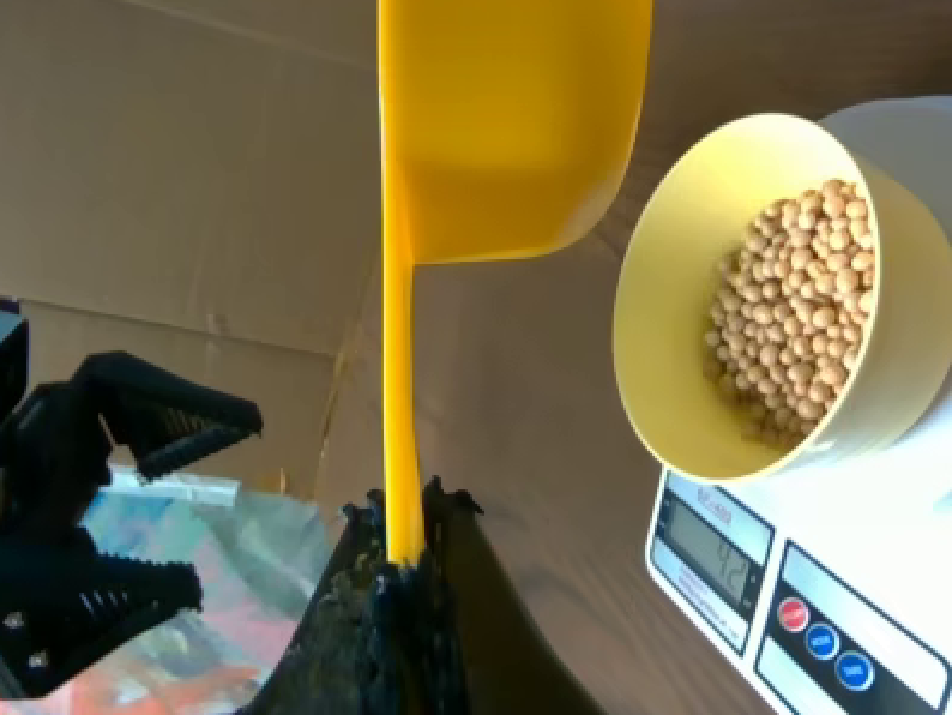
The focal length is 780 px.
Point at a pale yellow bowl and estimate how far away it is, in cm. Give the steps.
Location: (770, 154)
Endpoints: (615, 328), (950, 253)
Size in the image = √((950 − 615)² + (328 − 253)²) = 343 px
Actual size ≈ 11.5 cm
Depth = focal length × actual size ÷ size in the image = 780 × 11.5 ÷ 343 = 26.2 cm
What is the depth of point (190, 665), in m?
1.12
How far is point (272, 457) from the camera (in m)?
1.09
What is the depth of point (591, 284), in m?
0.49
